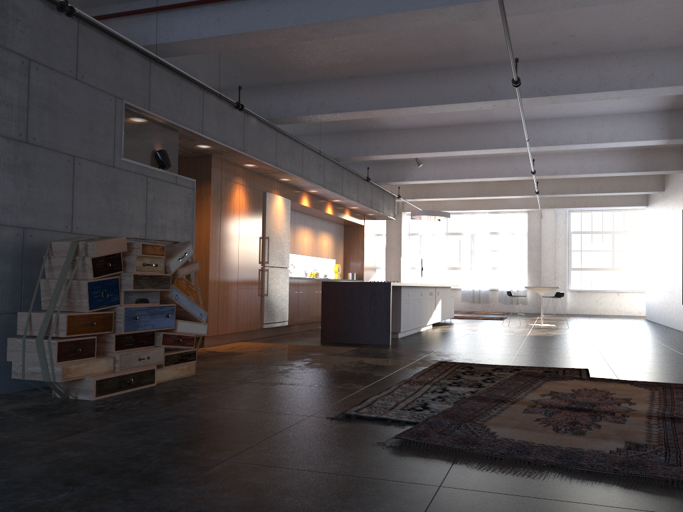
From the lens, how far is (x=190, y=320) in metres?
5.96

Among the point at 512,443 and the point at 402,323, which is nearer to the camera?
the point at 512,443

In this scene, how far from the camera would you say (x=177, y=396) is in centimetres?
468

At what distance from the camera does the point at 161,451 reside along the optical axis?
3.15 meters

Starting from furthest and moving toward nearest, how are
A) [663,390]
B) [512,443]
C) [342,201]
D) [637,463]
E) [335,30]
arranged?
1. [342,201]
2. [335,30]
3. [663,390]
4. [512,443]
5. [637,463]

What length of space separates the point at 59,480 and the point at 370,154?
381 inches

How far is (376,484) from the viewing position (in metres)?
2.67

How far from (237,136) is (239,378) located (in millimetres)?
3773

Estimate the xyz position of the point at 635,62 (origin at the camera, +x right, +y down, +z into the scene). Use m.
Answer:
(3.44, -2.65, 7.57)

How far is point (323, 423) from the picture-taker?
12.6ft

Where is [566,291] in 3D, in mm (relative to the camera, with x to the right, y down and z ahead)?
(7256, 802, 21432)

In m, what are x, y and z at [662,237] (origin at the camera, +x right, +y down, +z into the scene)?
(7.78, -0.84, 15.53)

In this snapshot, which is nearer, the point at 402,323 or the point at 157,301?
the point at 157,301

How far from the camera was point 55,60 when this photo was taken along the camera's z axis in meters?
5.11

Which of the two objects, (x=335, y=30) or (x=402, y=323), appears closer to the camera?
(x=335, y=30)

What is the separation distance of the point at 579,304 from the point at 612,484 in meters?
19.7

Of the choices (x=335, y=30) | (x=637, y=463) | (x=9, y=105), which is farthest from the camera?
(x=335, y=30)

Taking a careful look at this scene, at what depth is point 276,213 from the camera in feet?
33.2

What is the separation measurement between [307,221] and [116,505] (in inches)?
424

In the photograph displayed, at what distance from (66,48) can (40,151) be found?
3.28 feet

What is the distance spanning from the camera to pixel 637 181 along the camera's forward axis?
15.5m

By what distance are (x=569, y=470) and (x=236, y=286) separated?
6816mm

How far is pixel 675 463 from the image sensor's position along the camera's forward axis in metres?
2.98
